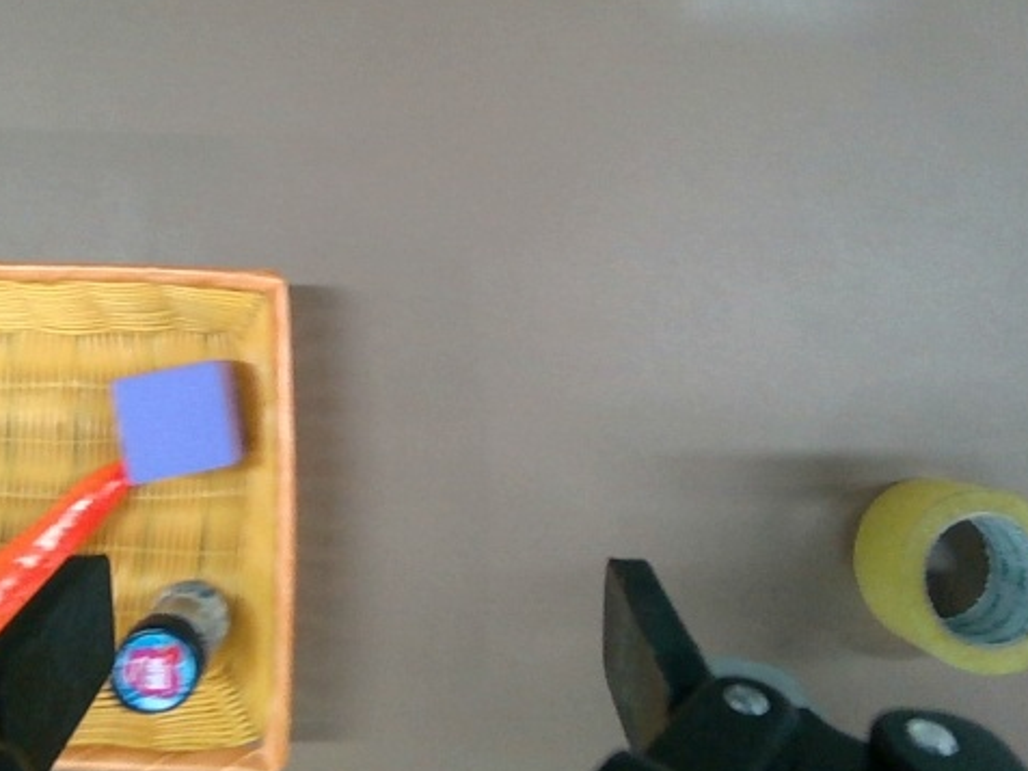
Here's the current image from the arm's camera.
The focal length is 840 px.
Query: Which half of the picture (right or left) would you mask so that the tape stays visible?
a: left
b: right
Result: a
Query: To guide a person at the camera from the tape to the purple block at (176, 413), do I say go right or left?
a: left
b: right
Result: a
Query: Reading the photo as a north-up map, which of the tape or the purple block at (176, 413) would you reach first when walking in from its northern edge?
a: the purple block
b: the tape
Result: a
